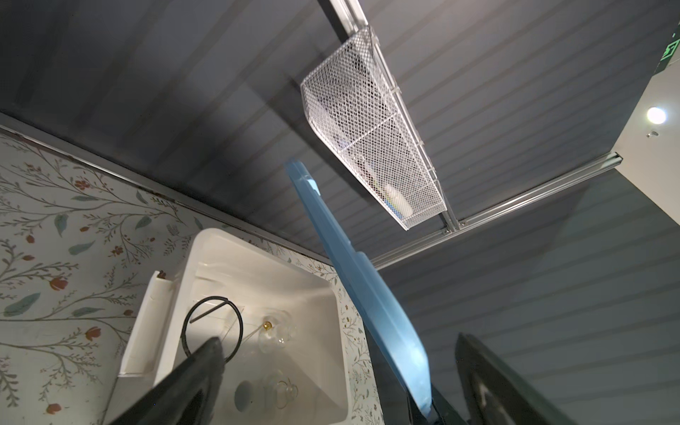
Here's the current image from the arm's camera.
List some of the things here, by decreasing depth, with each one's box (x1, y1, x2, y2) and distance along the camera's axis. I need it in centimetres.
white plastic bin: [105, 229, 351, 425]; 45.4 cm
white wire mesh basket: [301, 26, 447, 230]; 39.1 cm

